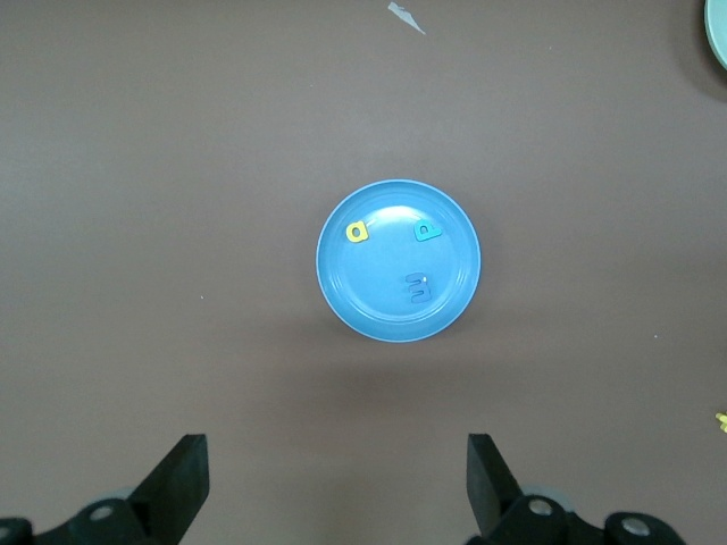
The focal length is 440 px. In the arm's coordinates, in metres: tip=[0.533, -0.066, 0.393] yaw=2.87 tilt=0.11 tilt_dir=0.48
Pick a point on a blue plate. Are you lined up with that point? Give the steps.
Blue plate: pixel (398, 258)
Going straight down, the gripper lands at: (383, 276)
Error right in the image ~ 0.019 m
Error up in the image ~ 0.023 m
Image right, in the arm's axes = (cos(yaw), sin(yaw)) = (cos(2.87), sin(2.87)) = (-0.963, 0.268)
Image up, in the arm's axes = (-sin(yaw), cos(yaw)) = (-0.268, -0.963)
Move = error right * image right + error up * image up = 0.019 * (-0.963, 0.268) + 0.023 * (-0.268, -0.963) = (-0.024, -0.017) m
Target = tip + move = (0.533, -0.066) + (-0.024, -0.017) = (0.509, -0.083) m
Length of the move = sqrt((-0.024)**2 + (-0.017)**2) = 0.029 m
Lined up (within 0.02 m)? 0.029 >= 0.02, so no
